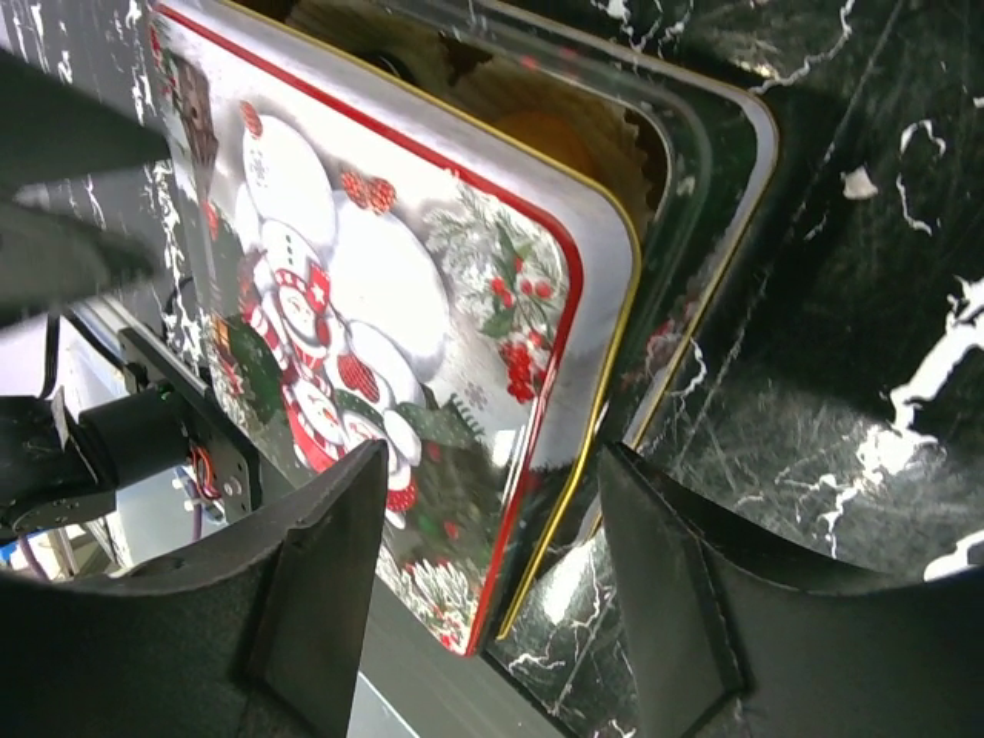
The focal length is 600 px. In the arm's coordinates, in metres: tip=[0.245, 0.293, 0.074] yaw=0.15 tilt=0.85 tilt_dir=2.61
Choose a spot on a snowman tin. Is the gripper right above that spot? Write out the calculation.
Snowman tin: at (418, 280)
Where the gripper would land: (491, 454)
Gap right in the image ≈ -0.014 m
Gap up in the image ≈ 0.043 m
Image right, in the arm's axes = (cos(yaw), sin(yaw)) = (cos(0.15), sin(0.15)) = (0.989, 0.149)
Image up, in the arm's axes = (-sin(yaw), cos(yaw)) = (-0.149, 0.989)
Move = gap right × image right + gap up × image up = -0.014 × (0.989, 0.149) + 0.043 × (-0.149, 0.989) = (-0.020, 0.040) m
Target = tip + move = (0.245, 0.293) + (-0.020, 0.040) = (0.225, 0.333) m
Distance to move = √((-0.020)² + 0.040²) = 0.045 m
Lined up (within 0.02 m)? 0.045 ≥ 0.02, so no
